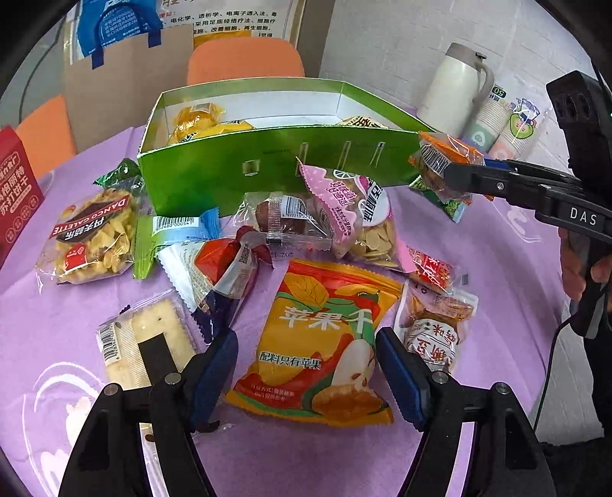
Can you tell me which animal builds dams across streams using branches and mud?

The beaver

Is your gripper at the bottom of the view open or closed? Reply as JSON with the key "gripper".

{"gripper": "open"}

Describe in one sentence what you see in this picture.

Assorted packaged snacks lie on a purple tablecloth in front of a green box, with open gripper jaws in the foreground and another gripper holding a snack at the right.

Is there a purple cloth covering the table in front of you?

Yes, the table is covered with a purple cloth.

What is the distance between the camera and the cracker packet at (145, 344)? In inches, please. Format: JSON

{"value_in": 3.8}

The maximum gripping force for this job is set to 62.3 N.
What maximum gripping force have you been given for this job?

62.3 N

